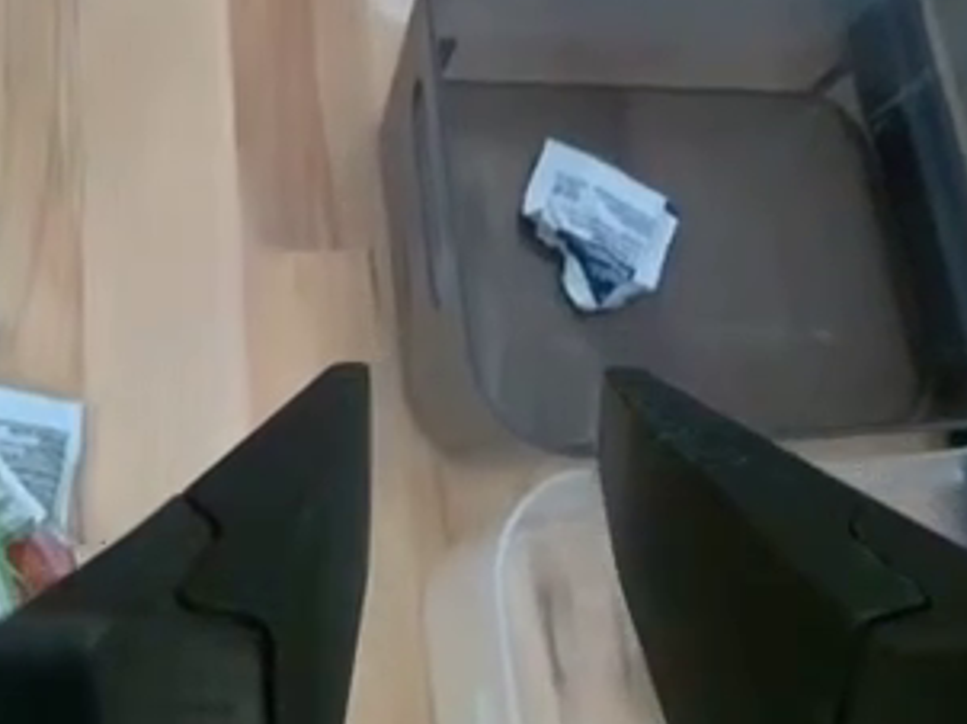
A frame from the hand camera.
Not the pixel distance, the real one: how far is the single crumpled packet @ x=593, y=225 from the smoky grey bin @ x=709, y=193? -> 2.1 inches
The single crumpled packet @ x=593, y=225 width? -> 1.8 inches
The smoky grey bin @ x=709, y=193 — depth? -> 13.4 inches
